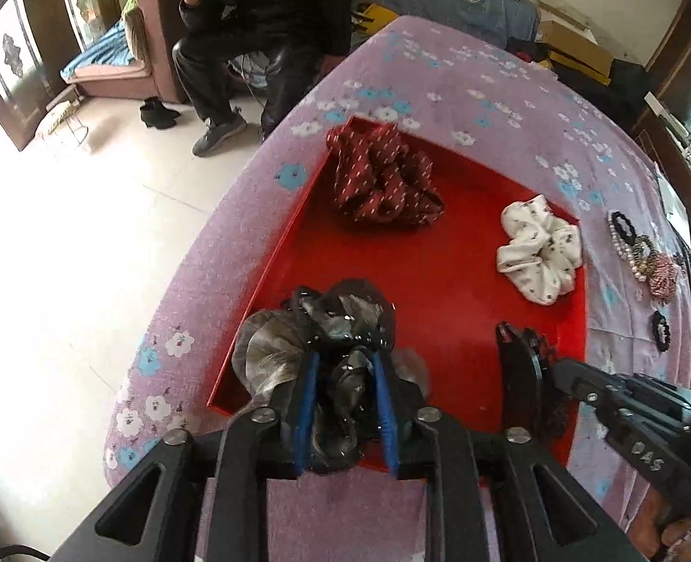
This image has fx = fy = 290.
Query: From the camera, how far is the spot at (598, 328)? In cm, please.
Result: 21.2
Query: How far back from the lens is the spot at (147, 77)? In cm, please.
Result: 114.2
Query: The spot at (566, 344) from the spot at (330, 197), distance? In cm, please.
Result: 22.7
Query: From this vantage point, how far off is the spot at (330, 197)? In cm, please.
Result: 21.8
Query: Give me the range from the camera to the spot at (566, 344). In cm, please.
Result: 18.8
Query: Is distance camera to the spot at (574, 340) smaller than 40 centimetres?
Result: yes
